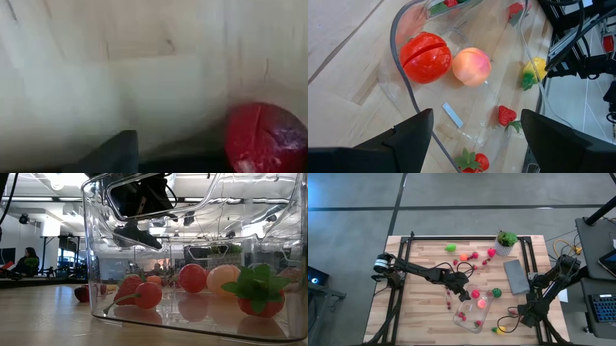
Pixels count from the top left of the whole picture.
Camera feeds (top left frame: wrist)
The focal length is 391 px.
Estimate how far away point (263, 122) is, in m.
0.10
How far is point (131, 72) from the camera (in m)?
0.10
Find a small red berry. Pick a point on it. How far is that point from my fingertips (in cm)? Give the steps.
Where the fingertips would meet: at (232, 147), depth ≈ 10.9 cm
Small red berry: at (268, 145), depth ≈ 9.7 cm
Ahead = object depth − fingertip depth = 9.7 − 10.9 = -1.2 cm
Right of the fingertips ≈ 0.8 cm
Down from the fingertips ≈ -0.2 cm
Straight-line distance = √(ahead² + right² + down²) = √((-1.2)² + 0.8² + (-0.2)²) = 1.5 cm
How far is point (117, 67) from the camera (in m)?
0.10
